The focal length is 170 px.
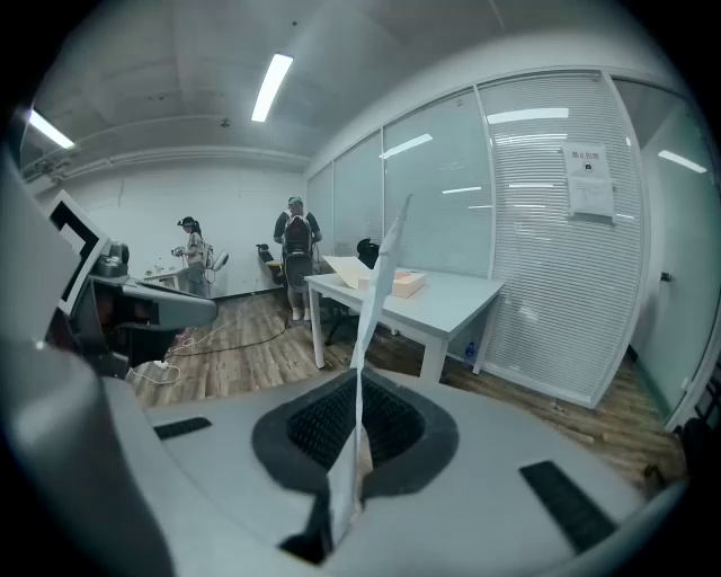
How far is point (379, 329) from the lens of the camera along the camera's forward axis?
1.946 meters

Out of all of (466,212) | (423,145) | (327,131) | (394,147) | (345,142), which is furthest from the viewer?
(327,131)

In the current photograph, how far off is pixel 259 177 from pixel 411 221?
3.131m

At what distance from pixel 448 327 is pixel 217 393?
1.481m

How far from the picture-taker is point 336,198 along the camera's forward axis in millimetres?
2436

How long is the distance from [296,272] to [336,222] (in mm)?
1113

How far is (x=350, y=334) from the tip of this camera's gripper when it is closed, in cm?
181.3

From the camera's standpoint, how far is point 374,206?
185.2 cm

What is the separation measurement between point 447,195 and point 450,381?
1.448 metres

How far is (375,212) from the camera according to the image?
185.7 cm

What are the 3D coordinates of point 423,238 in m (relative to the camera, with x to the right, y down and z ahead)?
(0.571, -0.431, 1.464)

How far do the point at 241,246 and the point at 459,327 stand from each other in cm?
360.2

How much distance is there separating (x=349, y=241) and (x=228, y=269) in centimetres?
242.6

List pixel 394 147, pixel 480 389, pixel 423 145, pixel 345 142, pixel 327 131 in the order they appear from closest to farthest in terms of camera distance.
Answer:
pixel 480 389 → pixel 423 145 → pixel 394 147 → pixel 345 142 → pixel 327 131

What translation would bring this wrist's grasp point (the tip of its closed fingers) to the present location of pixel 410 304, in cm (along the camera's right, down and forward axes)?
(19.2, 1.7, 50.0)

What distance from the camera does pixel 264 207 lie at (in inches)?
115.12

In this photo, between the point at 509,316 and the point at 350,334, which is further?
the point at 350,334

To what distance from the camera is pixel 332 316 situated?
1.921 m

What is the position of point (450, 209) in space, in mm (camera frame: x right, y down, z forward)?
(728, -622, 1218)

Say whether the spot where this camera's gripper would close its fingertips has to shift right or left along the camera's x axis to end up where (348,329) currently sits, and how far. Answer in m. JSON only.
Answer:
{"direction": "left", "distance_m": 0.126}

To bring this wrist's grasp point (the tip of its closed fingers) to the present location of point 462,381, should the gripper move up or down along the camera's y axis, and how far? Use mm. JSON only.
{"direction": "down", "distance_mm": 654}

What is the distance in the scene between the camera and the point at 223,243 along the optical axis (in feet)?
8.648

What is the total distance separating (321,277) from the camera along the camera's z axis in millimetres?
1139

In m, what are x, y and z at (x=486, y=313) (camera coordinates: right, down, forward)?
(0.927, 0.207, 1.079)

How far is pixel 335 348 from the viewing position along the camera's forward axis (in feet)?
5.167

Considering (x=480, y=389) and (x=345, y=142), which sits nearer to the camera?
(x=480, y=389)

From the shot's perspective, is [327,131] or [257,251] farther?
[257,251]
